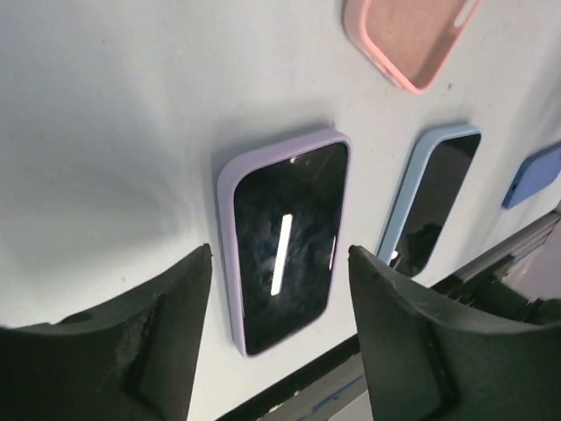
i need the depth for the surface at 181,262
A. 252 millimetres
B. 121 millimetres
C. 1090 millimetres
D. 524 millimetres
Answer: B.
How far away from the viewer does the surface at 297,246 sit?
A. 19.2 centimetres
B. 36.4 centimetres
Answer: A.
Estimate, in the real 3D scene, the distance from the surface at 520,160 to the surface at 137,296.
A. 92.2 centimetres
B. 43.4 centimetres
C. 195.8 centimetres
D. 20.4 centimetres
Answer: B.
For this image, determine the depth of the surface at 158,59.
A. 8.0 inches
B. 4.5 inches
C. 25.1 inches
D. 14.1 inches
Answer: B.
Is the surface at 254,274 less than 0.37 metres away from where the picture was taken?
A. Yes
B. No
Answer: A.
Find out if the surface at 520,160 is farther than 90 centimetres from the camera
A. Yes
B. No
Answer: B.
